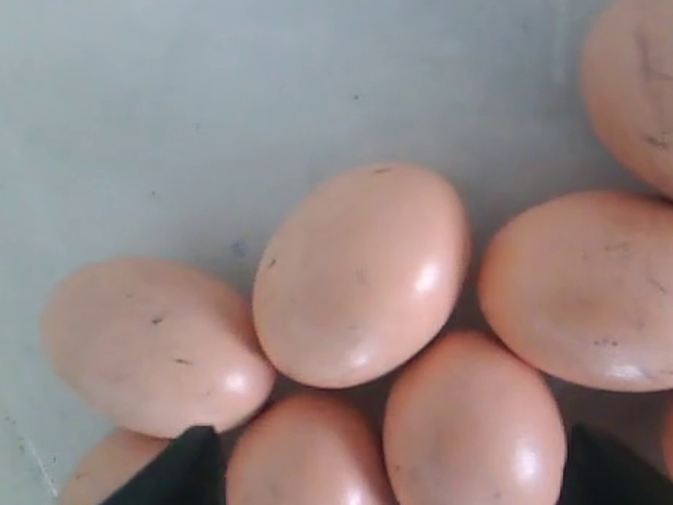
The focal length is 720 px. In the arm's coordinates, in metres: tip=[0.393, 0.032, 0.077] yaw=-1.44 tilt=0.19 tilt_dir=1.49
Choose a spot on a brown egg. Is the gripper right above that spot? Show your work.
Brown egg: at (620, 291)
Going straight down, the gripper lands at: (424, 370)
Offset right in the picture: about 0.038 m
Offset up in the picture: about 0.025 m
Picture right, in the arm's axes = (cos(yaw), sin(yaw)) = (cos(-1.44), sin(-1.44)) = (0.130, -0.991)
Picture up, in the arm's axes = (-sin(yaw), cos(yaw)) = (0.991, 0.130)
Move = offset right * picture right + offset up * picture up = 0.038 * (0.130, -0.991) + 0.025 * (0.991, 0.130) = (0.030, -0.034) m
New position = tip + move = (0.393, 0.032) + (0.030, -0.034) = (0.423, -0.002) m
Distance to move = sqrt(0.030^2 + (-0.034)^2) = 0.045 m
Lined up (within 0.02 m)? 0.045 >= 0.02, so no
